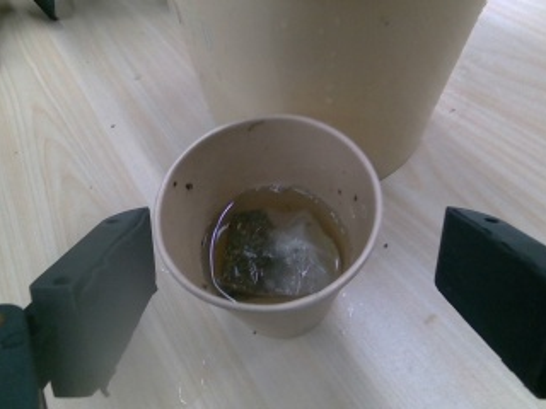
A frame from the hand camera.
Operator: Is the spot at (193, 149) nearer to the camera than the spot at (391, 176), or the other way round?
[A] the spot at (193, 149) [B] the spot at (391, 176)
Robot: [A] the spot at (193, 149)
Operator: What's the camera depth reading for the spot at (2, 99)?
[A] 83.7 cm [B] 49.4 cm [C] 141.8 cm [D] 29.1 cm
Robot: [D] 29.1 cm
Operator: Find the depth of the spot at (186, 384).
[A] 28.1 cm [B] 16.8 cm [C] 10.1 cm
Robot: [B] 16.8 cm
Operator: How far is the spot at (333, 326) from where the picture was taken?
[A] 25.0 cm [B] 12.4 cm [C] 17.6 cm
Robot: [C] 17.6 cm
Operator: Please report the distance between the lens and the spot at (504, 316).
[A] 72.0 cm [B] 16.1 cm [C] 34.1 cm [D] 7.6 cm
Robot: [D] 7.6 cm
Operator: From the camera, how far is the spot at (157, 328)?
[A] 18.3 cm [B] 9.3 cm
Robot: [A] 18.3 cm
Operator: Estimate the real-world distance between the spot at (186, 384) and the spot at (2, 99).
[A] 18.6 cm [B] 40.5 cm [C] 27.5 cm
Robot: [C] 27.5 cm
